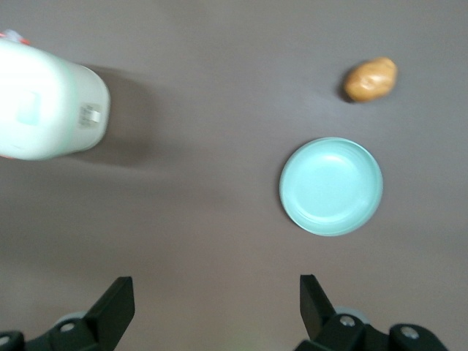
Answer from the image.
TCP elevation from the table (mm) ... 425
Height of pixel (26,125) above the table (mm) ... 178
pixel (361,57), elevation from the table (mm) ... 0
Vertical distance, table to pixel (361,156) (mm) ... 15
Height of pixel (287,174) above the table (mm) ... 17
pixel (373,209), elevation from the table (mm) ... 18
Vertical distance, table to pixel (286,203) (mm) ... 20
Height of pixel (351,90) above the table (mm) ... 33
